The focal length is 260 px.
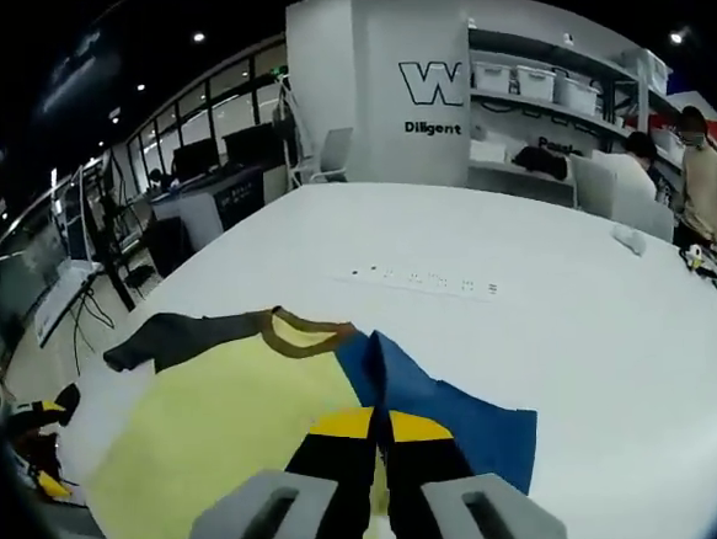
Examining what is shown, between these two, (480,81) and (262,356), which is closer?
(262,356)

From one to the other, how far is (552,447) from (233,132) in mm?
4307

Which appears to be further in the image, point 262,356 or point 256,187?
point 256,187

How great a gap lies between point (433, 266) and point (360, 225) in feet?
0.77

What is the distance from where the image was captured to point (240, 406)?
236mm

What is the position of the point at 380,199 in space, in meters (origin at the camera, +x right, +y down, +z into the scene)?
(0.066, -0.212, 0.769)

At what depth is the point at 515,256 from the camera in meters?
0.44

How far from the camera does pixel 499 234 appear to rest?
52.5 centimetres

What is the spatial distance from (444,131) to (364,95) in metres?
0.82

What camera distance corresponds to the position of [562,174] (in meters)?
1.37

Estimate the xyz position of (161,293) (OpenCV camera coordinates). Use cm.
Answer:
(-45.3, 4.3, 46.8)

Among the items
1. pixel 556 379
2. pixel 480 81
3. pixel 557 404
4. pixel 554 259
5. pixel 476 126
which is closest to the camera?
pixel 557 404

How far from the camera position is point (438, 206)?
68.8 cm

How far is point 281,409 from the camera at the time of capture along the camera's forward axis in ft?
0.77

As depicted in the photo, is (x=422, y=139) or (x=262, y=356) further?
(x=422, y=139)

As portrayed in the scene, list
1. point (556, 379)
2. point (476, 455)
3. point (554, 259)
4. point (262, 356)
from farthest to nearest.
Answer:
1. point (554, 259)
2. point (262, 356)
3. point (556, 379)
4. point (476, 455)

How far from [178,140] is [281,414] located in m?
5.25

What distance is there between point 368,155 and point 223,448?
2640 mm

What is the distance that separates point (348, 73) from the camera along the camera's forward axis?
6.026 ft

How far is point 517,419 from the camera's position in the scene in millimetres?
183

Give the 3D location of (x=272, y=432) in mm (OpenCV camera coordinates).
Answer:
(-89, 160, 211)

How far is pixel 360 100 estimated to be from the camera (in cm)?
204.1

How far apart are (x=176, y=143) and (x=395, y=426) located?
5432mm
